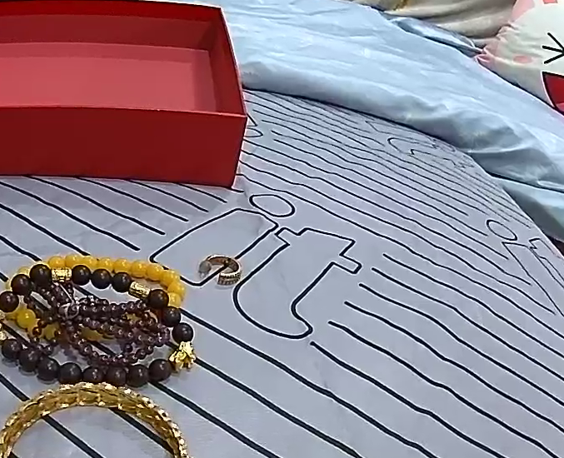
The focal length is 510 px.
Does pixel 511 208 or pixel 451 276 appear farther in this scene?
pixel 511 208

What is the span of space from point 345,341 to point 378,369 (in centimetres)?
1.9

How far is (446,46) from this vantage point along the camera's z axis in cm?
113.4

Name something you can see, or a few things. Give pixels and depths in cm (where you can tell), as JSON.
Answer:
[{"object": "small ring", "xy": [227, 272]}, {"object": "light blue quilt", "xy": [446, 82]}, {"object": "striped grey sheet", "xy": [321, 456], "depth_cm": 15.9}, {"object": "empty red box", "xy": [63, 102]}]

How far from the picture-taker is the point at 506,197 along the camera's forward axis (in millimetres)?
444

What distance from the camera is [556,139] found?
621 millimetres

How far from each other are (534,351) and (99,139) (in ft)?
0.844

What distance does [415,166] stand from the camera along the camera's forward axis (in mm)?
424

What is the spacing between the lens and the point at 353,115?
50.8 cm

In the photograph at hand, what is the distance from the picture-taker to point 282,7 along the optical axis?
0.988m

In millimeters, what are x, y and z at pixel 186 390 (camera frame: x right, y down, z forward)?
(-33, 56, 171)

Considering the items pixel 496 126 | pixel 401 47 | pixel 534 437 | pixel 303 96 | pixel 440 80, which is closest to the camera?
pixel 534 437

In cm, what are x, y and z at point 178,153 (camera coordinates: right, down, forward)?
(-5.7, -4.4, 29.0)

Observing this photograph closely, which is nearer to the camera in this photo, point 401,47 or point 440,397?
point 440,397

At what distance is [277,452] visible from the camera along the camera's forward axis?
0.156m

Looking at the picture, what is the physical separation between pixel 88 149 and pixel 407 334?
0.195 metres

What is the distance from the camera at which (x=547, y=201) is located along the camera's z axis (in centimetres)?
55.0

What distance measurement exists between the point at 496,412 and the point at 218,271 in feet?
0.455
